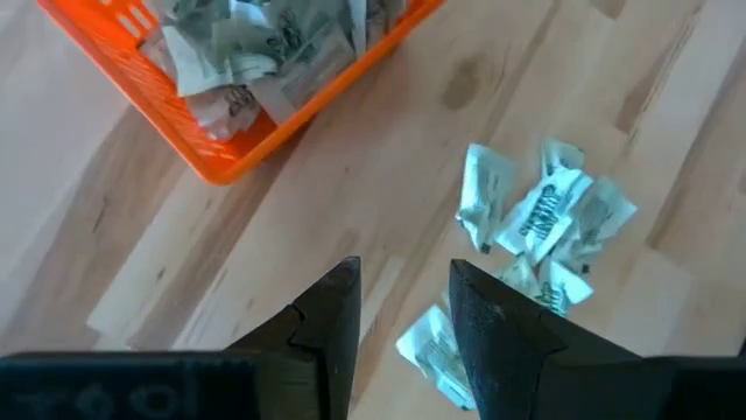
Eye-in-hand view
(1) From fingertips to the stray packet @ 487,167, what's the distance (mm)?
Solution: around 136 millimeters
(2) how far left-right is the orange tray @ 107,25 relative to the hand
I need it in mm.
Solution: left 134 millimeters
(3) Range to the orange tray (mm)?
Solution: around 172 millimeters
(4) How much do I need to move up or down, in my own frame, to center the gripper on the orange tray (mm)?
Solution: up 78 millimeters
